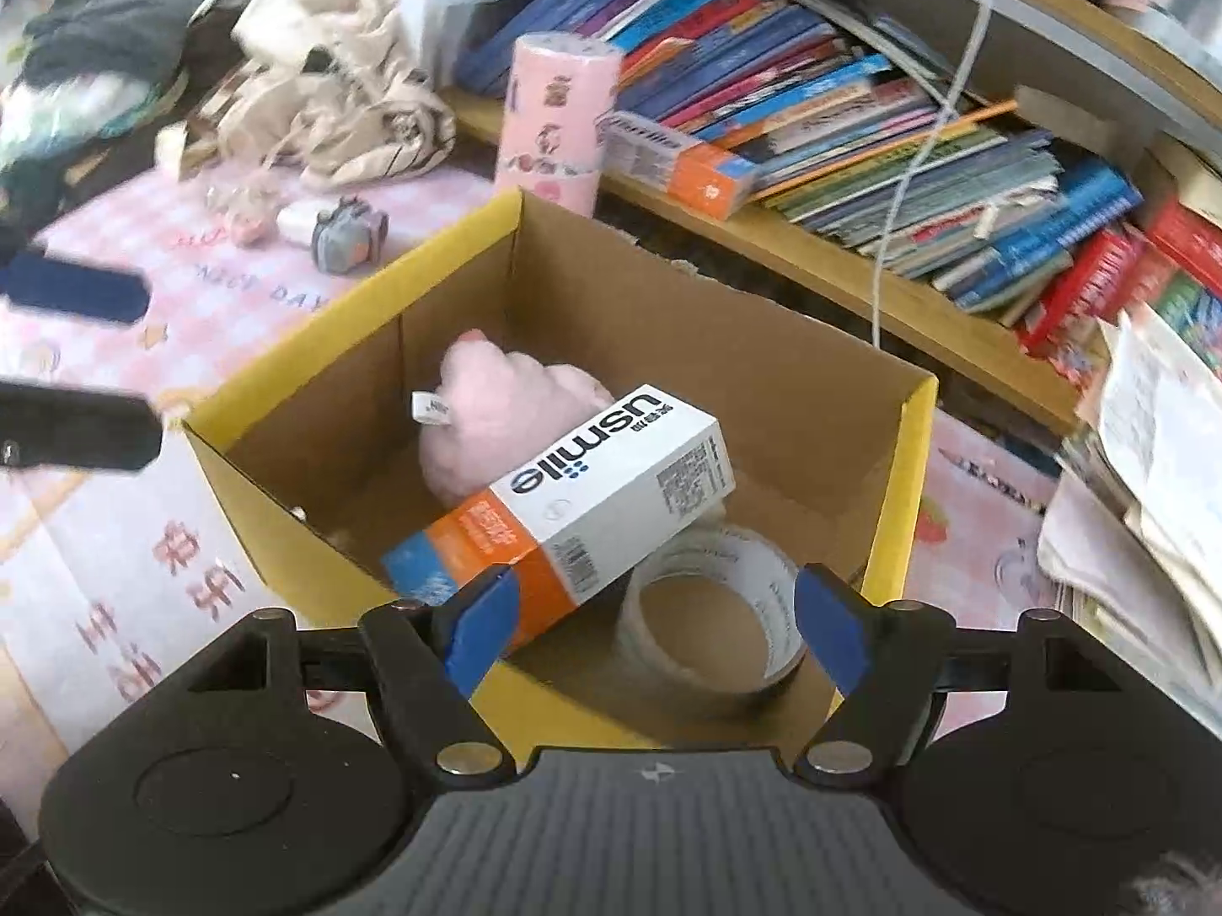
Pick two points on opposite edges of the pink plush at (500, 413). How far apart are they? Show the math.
Physical size ≈ 6.3 cm
Endpoints: (453, 343), (530, 457)
Size in pixels = √((530 − 453)² + (457 − 343)²) = 138 px
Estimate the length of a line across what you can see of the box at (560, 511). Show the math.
Physical size ≈ 6.3 cm
Endpoints: (526, 461), (609, 583)
Size in pixels = √((609 − 526)² + (583 − 461)²) = 148 px
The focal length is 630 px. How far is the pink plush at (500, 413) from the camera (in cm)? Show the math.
Depth = focal length × physical size / size in pixels = 630 × 6.3 / 138 = 28.8 cm
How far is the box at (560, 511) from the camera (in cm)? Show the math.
Depth = focal length × physical size / size in pixels = 630 × 6.3 / 148 = 26.8 cm
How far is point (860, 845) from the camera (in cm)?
4.1
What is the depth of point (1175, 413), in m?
0.317
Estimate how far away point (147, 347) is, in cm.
33.1
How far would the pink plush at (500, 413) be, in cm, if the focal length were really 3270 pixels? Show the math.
Depth = focal length × physical size / size in pixels = 3270 × 6.3 / 138 = 149.3 cm
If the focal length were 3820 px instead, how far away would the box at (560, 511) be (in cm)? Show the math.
Depth = focal length × physical size / size in pixels = 3820 × 6.3 / 148 = 162.6 cm
